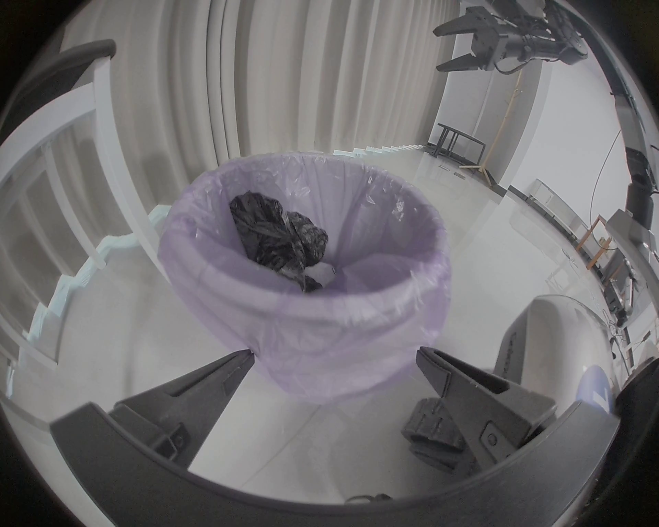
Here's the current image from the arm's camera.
In this photo, of the spot at column 312, row 338 and the spot at column 273, row 178, the more distant one is the spot at column 273, row 178.
The distance from the spot at column 273, row 178 to the spot at column 460, row 227 is 77.3 cm.
From the viewpoint of this photo, the spot at column 443, row 243 is 11.7 cm away.
The spot at column 307, row 170 and the spot at column 251, row 222 differ in depth, and the closer of them is the spot at column 251, row 222.
